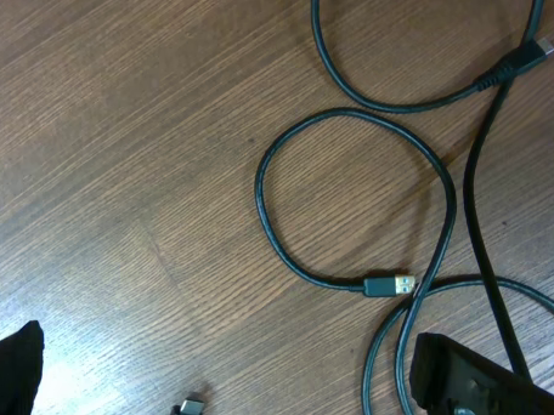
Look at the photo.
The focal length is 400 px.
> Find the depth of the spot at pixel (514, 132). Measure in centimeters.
Estimated at 27.1 centimeters.
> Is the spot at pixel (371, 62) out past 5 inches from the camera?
yes
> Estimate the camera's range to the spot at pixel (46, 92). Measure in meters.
Roughly 0.291 meters.
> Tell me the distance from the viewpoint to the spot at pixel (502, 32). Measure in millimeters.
About 279 millimeters from the camera.
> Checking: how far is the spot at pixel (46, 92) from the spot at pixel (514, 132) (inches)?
Looks like 13.3 inches.
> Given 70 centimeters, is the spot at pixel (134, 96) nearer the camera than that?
yes
